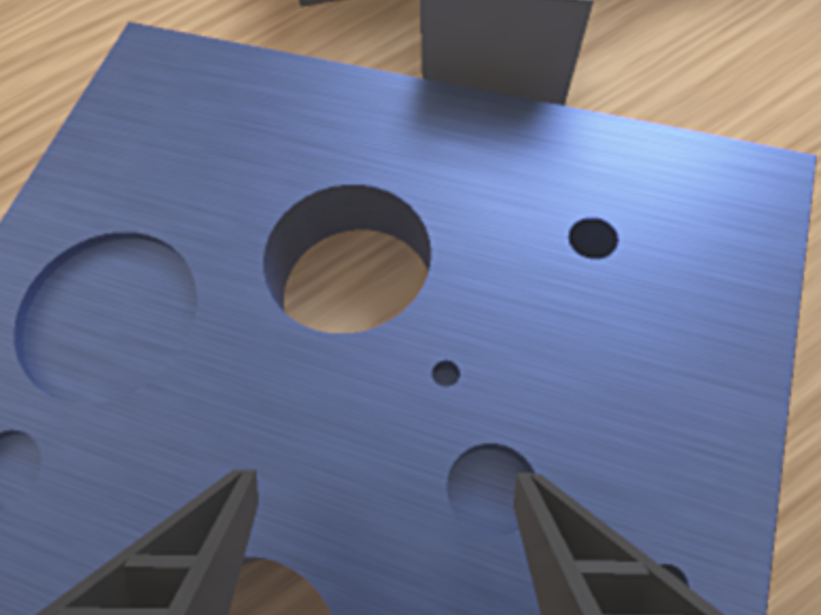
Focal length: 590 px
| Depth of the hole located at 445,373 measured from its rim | 0.005 metres |
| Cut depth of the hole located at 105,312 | 0.003 metres |
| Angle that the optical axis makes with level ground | 65 deg |
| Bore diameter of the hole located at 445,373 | 0.006 metres |
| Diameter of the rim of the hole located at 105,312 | 0.041 metres |
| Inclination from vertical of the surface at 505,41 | 0 deg |
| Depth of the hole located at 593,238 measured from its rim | 0.011 metres |
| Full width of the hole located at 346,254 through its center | 0.037 metres |
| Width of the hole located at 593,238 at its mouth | 0.011 metres |
